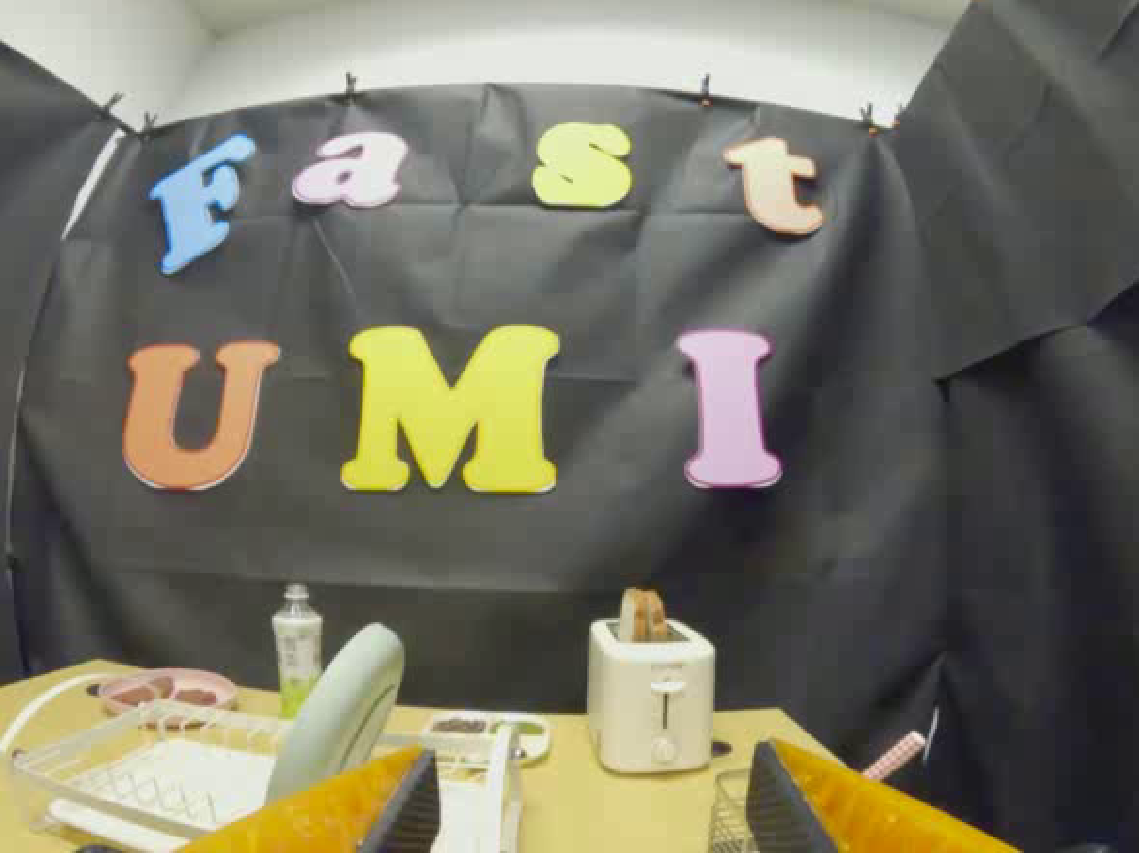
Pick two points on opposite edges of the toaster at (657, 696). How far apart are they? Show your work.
Actual size ≈ 13.4 cm
Edge pixels: (587, 696), (712, 696)
Apparent size = 712 − 587 = 125 px
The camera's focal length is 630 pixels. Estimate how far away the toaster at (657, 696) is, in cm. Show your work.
Depth = focal length × actual size ÷ apparent size = 630 × 13.4 ÷ 125 = 67.5 cm
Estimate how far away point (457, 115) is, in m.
1.01
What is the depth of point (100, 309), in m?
0.85
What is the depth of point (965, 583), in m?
0.95
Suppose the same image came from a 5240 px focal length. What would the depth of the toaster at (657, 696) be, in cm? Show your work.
Depth = focal length × actual size ÷ apparent size = 5240 × 13.4 ÷ 125 = 561.7 cm
